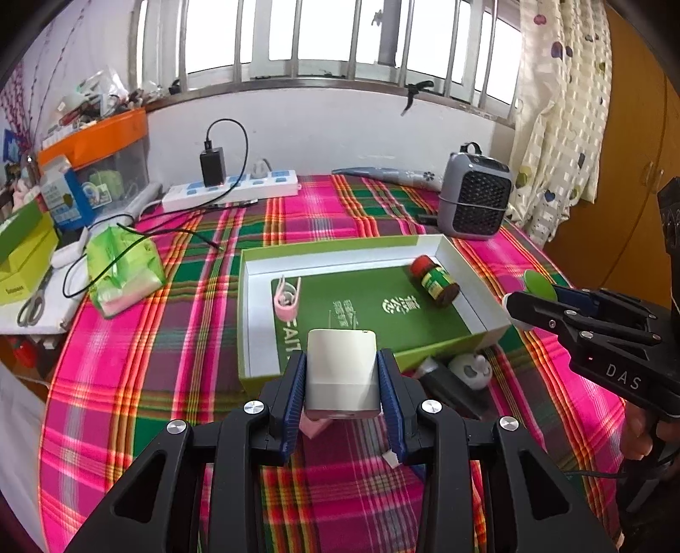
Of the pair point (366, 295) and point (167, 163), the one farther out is point (167, 163).
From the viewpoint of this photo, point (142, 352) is 19 cm away.
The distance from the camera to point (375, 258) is 30 cm.
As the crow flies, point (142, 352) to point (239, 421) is 20 cm.
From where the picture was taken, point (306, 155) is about 60 cm away.
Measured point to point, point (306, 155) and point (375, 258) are 45 cm apart.
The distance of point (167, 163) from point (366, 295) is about 63 cm.
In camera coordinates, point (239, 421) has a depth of 7 cm.
